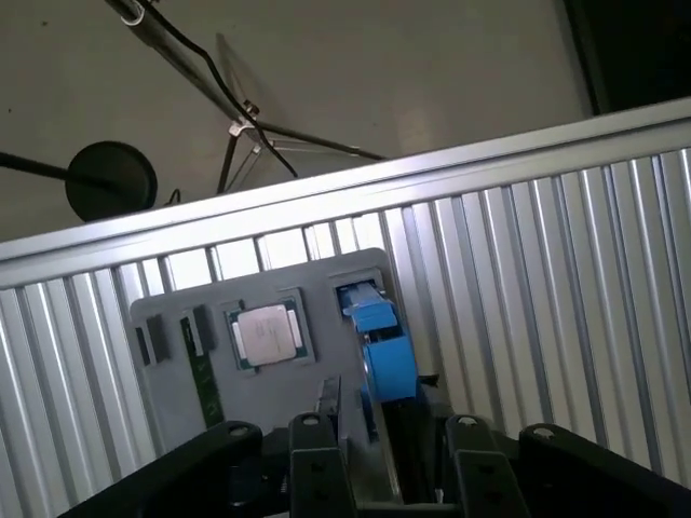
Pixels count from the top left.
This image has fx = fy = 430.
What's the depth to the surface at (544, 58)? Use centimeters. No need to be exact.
Around 116cm.

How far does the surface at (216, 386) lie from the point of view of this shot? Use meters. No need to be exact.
Around 0.33m.

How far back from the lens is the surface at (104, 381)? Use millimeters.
Around 342mm.

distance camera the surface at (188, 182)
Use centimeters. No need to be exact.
Around 117cm.

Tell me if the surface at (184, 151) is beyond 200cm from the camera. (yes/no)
No.

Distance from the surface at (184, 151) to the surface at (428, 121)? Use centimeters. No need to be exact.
Around 67cm.

